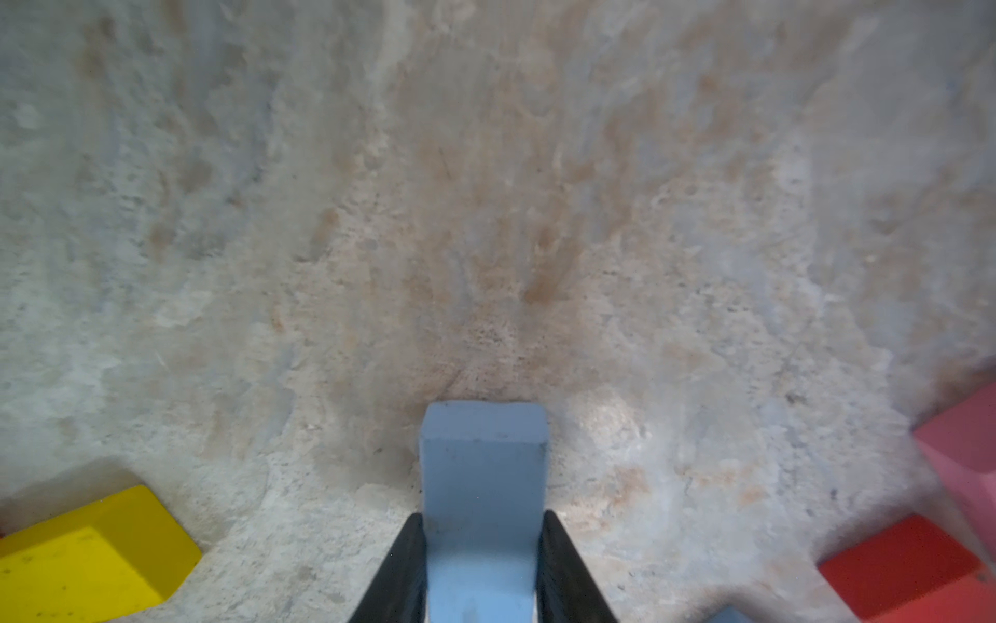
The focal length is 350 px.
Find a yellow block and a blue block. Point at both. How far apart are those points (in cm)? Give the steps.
Yellow block: at (95, 565), depth ≈ 9.2 cm
Blue block: at (482, 444), depth ≈ 7.7 cm
Difference in the image plane ≈ 10.9 cm
Depth difference = 9.2 - 7.7 = 1.5 cm
Distance = √(difference in the image plane² + depth difference²) = √(10.9² + 1.5²) = 11.0 cm
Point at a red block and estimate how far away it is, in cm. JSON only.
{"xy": [876, 578], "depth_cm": 9.2}
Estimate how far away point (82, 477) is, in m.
0.096
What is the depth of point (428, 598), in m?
0.085
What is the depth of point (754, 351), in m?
0.079
